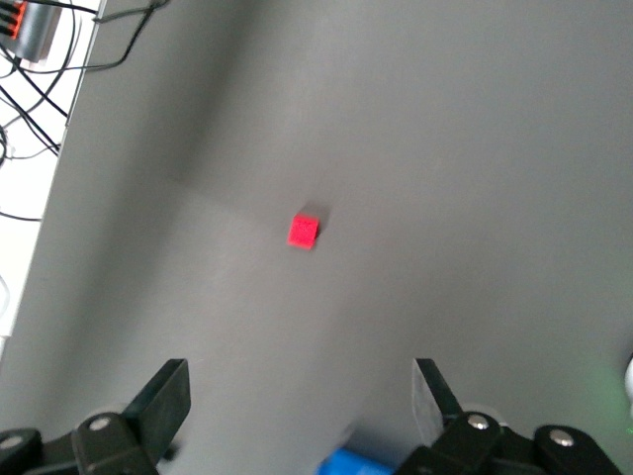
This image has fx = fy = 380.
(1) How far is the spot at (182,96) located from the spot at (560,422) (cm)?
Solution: 79.7 centimetres
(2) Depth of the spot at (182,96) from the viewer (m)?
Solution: 0.543 metres
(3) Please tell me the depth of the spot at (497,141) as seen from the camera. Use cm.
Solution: 53.1 centimetres
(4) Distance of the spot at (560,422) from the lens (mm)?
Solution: 640 millimetres
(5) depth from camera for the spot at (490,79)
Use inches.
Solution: 20.2 inches
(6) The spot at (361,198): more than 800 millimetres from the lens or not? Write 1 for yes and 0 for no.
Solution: 0
